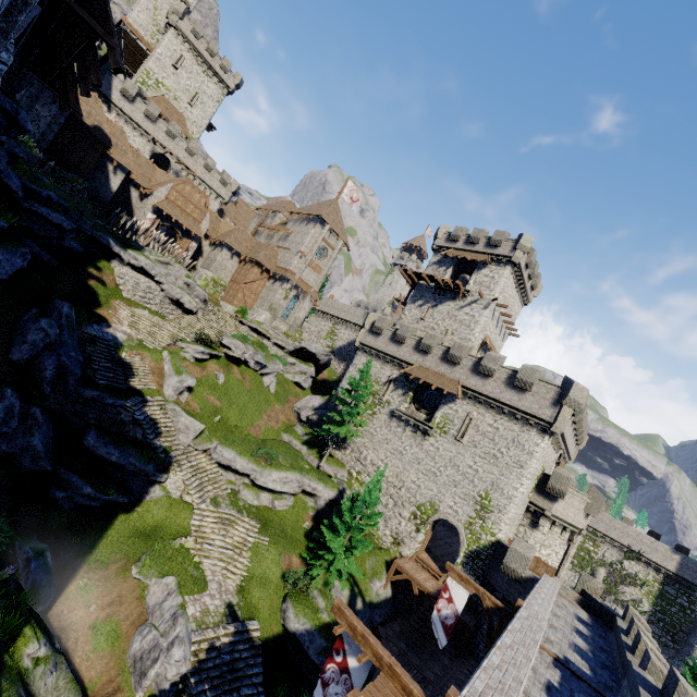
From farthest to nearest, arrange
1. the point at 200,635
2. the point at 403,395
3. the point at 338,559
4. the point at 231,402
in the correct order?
the point at 403,395
the point at 231,402
the point at 338,559
the point at 200,635

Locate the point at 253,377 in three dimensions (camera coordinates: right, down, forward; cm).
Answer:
(-968, 293, 3541)

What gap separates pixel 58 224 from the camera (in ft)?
69.5

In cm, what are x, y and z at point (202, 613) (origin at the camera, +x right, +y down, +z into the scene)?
(-704, 1275, 1675)

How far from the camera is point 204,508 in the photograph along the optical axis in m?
21.7

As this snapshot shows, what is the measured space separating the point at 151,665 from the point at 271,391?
24.7 m

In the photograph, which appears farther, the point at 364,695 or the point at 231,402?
the point at 231,402

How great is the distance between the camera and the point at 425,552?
94.3ft

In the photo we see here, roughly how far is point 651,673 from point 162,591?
2043 centimetres

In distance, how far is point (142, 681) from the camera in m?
13.7

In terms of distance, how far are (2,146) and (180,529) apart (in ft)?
67.8

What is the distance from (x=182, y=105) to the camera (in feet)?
172

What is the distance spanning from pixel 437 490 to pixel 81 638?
23113 mm

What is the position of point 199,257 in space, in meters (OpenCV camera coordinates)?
(-19.00, -11.62, 44.53)

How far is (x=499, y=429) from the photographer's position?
1091 inches

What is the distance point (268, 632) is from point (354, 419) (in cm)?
1621

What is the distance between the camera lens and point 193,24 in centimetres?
5000

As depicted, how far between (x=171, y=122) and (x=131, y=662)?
56760 mm

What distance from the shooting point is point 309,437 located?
33688 mm

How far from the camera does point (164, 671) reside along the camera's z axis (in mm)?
13992

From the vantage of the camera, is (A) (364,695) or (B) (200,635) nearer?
(A) (364,695)

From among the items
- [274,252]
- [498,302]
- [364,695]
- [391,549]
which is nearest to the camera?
[364,695]

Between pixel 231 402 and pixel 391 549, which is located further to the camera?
pixel 231 402
